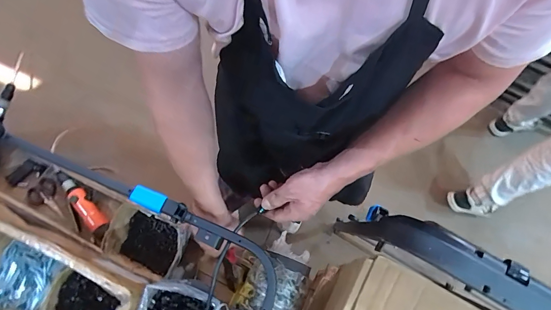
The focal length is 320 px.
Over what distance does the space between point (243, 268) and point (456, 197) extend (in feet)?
3.486

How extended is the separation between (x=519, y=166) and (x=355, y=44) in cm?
116.8

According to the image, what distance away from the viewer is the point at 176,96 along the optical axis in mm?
452

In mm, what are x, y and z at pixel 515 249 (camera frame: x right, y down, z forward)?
(1032, 406, 1391)

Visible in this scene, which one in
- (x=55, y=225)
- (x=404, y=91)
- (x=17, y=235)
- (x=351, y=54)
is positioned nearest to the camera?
(x=351, y=54)

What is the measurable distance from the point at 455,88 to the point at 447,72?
28 mm

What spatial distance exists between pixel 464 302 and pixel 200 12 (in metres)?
0.516

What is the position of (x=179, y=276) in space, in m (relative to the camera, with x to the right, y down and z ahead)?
(-0.214, 0.272, 0.727)

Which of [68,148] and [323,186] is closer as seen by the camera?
[323,186]

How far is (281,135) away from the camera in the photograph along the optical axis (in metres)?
0.598

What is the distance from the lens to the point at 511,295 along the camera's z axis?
13.61 inches

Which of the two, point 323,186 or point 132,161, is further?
point 132,161

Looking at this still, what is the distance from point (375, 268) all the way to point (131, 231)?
0.548 m

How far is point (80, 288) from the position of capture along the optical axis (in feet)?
2.080

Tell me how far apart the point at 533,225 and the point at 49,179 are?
183.8 cm

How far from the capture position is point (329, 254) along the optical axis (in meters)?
1.328

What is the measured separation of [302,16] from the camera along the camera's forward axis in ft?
1.026

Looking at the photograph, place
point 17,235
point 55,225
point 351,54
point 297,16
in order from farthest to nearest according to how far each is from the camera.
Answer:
1. point 55,225
2. point 17,235
3. point 351,54
4. point 297,16

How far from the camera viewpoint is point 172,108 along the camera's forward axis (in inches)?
18.01

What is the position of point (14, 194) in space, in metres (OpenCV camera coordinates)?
(-0.638, 0.097, 0.792)

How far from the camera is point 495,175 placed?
4.097 feet

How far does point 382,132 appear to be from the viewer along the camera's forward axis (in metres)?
0.481

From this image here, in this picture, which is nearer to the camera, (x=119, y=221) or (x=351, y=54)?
(x=351, y=54)
